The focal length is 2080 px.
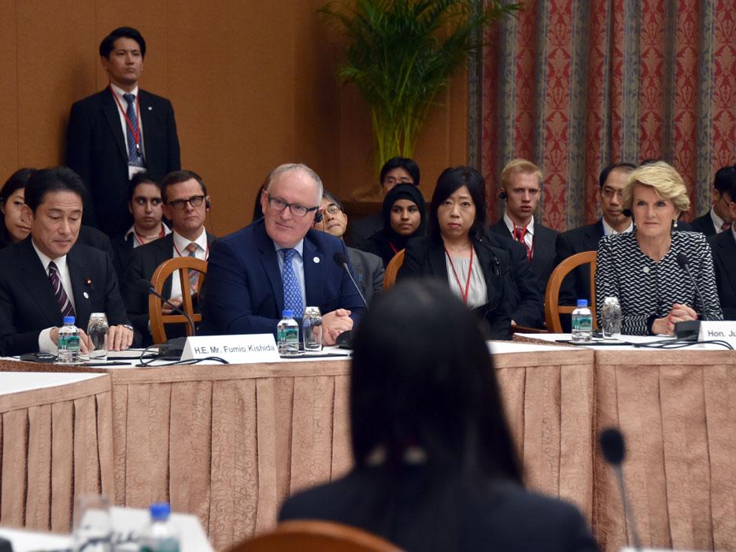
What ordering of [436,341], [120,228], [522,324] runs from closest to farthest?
[436,341] → [522,324] → [120,228]

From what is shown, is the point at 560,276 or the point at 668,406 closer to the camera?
the point at 668,406

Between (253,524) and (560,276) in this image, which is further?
(560,276)

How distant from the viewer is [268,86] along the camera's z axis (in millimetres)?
14723

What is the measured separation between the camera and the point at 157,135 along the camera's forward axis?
38.9 ft

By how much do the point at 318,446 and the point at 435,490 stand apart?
379cm

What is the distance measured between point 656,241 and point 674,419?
6.00 feet

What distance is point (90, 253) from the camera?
7.82m

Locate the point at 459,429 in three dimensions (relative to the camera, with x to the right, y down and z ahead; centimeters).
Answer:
(10, 17, 232)

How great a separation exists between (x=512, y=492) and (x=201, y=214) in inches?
317

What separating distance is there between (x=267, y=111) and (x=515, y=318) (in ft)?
19.5

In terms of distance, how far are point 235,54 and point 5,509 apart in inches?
369

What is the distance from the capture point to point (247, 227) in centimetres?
765

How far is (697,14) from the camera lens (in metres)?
14.6

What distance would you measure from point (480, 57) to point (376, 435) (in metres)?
13.2

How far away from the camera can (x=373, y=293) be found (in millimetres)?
9727

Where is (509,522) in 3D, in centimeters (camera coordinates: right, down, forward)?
(15, 27, 225)

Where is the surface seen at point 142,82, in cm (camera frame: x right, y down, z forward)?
(-137, -117, 1263)

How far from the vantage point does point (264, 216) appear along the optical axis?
7674 mm

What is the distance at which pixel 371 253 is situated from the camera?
10.9m

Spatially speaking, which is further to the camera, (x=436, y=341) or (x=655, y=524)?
(x=655, y=524)

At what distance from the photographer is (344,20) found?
48.5 ft

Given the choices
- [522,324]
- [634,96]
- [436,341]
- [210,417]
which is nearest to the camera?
[436,341]
